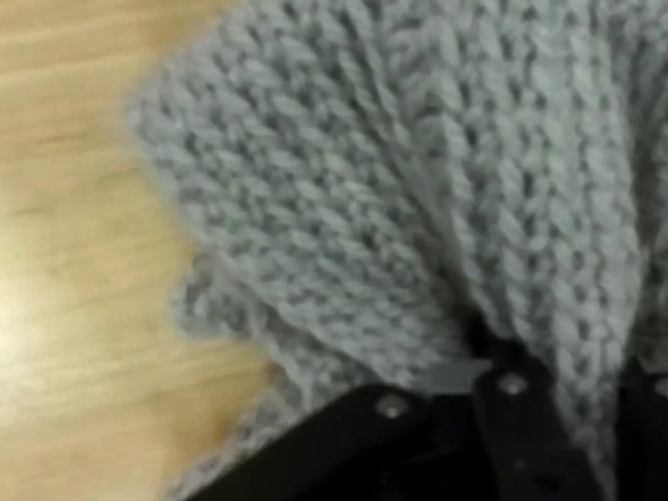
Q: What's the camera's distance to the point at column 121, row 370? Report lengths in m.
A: Roughly 0.181m.
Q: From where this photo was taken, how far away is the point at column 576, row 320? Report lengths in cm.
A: The point at column 576, row 320 sits about 12.8cm away.
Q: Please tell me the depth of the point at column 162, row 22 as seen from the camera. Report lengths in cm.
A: Looks like 15.6cm.
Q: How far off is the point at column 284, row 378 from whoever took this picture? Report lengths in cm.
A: Estimated at 17.2cm.
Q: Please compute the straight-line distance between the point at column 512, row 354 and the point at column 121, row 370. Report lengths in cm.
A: It comes to 8.7cm.
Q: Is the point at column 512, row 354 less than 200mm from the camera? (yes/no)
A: yes
